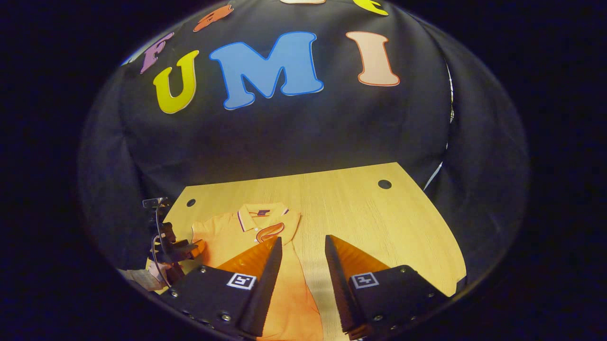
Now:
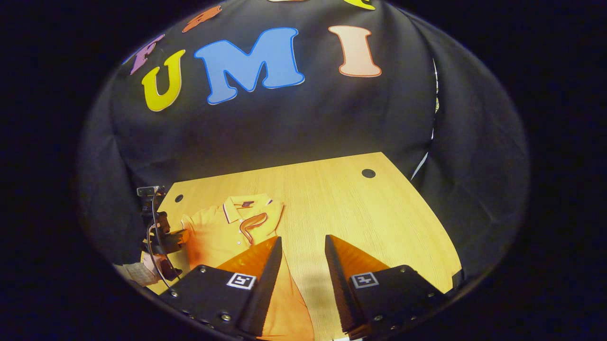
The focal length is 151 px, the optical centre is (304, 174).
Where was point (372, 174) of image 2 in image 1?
[388, 185]
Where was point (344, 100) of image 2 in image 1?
[362, 109]
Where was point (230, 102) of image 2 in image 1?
[247, 108]
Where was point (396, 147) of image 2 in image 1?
[411, 157]
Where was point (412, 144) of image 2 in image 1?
[427, 155]
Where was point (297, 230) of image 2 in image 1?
[313, 240]
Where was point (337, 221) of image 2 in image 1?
[354, 231]
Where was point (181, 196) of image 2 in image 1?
[193, 200]
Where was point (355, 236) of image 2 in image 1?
[371, 247]
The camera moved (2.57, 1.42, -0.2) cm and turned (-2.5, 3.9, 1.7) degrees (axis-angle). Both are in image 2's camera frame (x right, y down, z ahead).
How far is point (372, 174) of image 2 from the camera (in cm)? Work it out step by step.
Match in image 1: (388, 185)
Lens distortion: too large to triangulate
Estimated depth ≈ 55.2 cm
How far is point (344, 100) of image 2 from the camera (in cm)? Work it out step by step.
Match in image 1: (362, 109)
Lens distortion: too large to triangulate
Estimated depth ≈ 50.8 cm
